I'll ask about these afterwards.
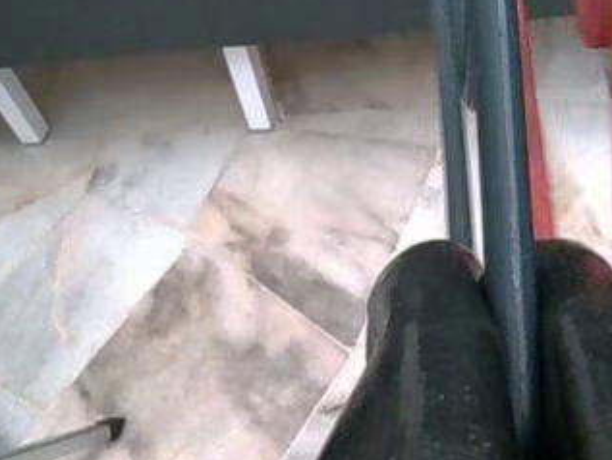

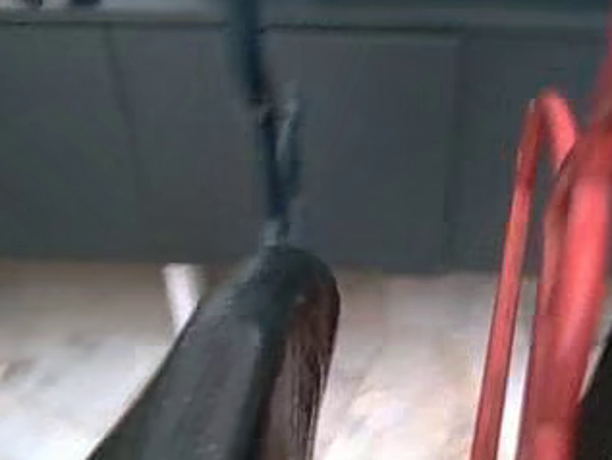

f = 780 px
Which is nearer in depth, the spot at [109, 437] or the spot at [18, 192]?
spot at [109, 437]
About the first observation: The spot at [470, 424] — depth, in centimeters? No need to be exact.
6
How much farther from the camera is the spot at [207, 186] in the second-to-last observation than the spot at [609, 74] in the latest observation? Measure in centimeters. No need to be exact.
108
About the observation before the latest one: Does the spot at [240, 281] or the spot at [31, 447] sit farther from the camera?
spot at [240, 281]
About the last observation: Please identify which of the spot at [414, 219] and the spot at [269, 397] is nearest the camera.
spot at [269, 397]
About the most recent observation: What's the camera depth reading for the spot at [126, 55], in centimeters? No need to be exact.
89
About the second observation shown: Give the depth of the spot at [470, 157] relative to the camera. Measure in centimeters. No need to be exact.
89
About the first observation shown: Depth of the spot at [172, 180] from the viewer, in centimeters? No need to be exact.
120
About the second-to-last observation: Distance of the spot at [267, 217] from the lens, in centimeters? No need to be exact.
111
